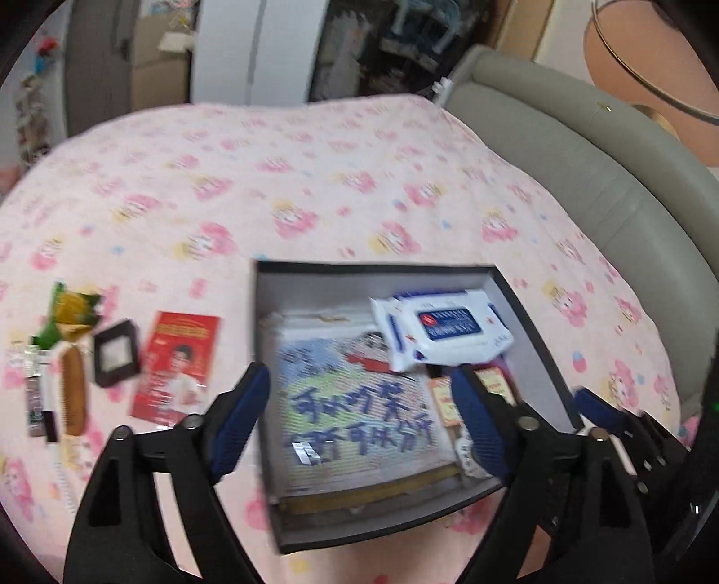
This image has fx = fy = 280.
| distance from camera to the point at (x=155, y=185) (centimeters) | 42.5 |
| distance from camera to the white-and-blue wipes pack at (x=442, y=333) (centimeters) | 28.0 |
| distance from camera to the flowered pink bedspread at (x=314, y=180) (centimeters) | 55.1 |
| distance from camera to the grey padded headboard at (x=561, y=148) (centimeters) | 59.3 |
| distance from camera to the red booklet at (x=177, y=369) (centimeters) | 24.2 |
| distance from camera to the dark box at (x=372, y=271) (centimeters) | 28.4 |
